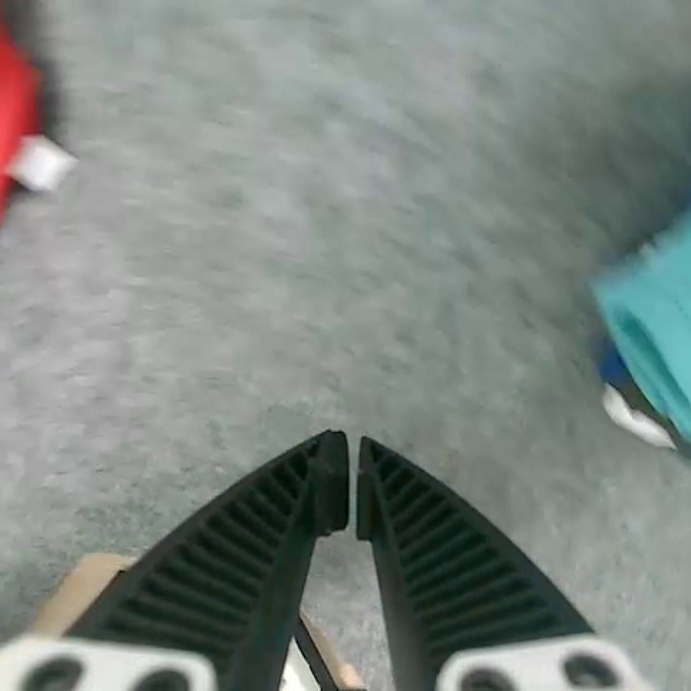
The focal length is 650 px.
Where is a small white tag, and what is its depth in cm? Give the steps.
Position in the image: (39, 167)
Edge pixels: (24, 188), (55, 142)
Span in pixels = sqrt((55 - 24)^2 + (188 - 142)^2) = 55 px
Physical span ≈ 1.9 cm
Depth = focal length * physical span / span in pixels = 650 * 1.9 / 55 = 22.5 cm
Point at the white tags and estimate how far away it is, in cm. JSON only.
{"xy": [635, 416], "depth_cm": 23.3}
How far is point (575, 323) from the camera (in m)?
0.24
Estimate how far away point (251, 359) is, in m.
0.24
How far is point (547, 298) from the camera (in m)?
0.24
